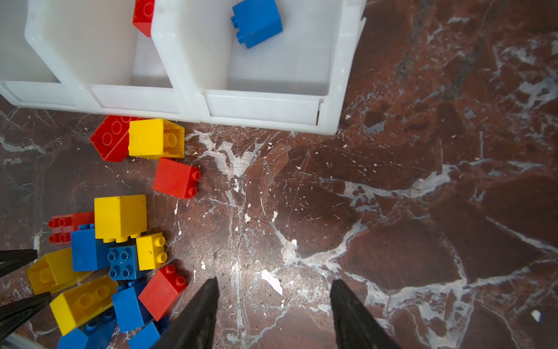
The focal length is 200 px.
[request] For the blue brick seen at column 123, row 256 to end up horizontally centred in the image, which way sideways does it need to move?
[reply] right
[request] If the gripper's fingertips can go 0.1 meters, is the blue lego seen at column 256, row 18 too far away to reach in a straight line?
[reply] Yes.
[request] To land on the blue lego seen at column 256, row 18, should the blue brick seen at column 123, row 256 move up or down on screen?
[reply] up
